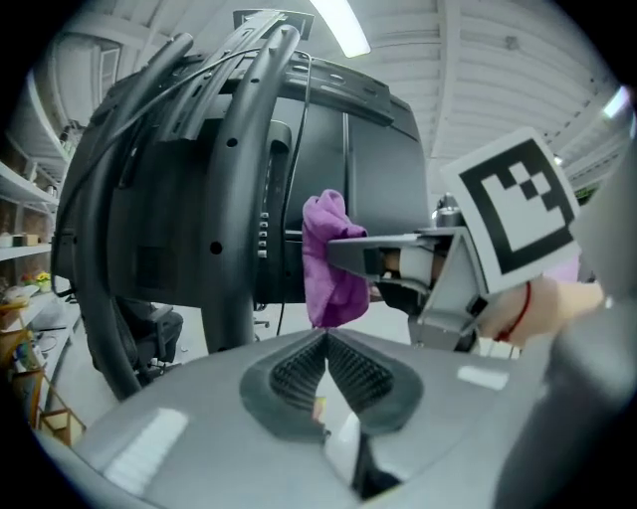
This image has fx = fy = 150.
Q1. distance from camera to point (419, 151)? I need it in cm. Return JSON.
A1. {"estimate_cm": 34.3}

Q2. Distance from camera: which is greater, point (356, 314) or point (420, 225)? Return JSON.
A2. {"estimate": "point (420, 225)"}

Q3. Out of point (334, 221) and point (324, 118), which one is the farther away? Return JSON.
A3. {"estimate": "point (324, 118)"}

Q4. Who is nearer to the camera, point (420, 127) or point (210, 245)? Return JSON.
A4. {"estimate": "point (210, 245)"}

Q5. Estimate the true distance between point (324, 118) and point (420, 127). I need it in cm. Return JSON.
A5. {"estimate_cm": 239.4}

